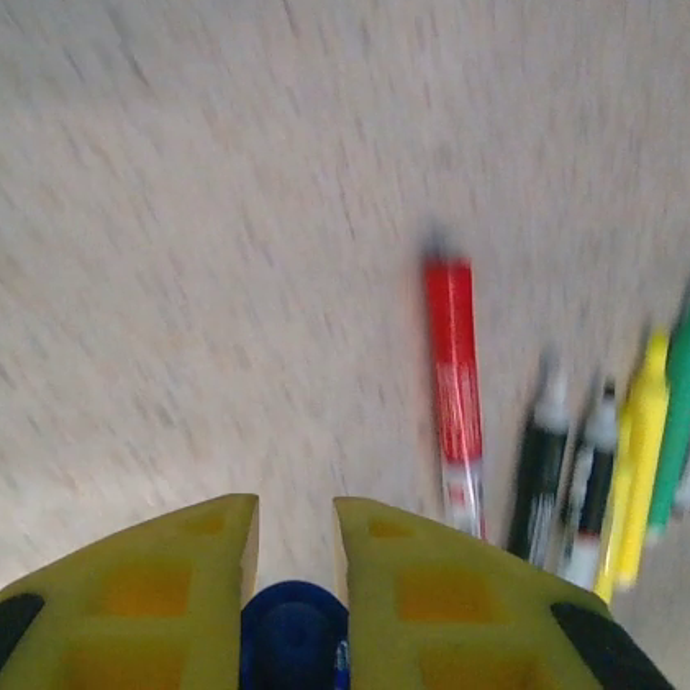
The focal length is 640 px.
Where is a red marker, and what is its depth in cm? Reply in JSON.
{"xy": [446, 276], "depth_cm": 20.8}
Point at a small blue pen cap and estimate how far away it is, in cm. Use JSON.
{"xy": [294, 623], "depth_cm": 7.7}
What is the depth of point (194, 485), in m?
0.193
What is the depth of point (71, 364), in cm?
16.8
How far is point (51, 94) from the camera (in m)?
0.152
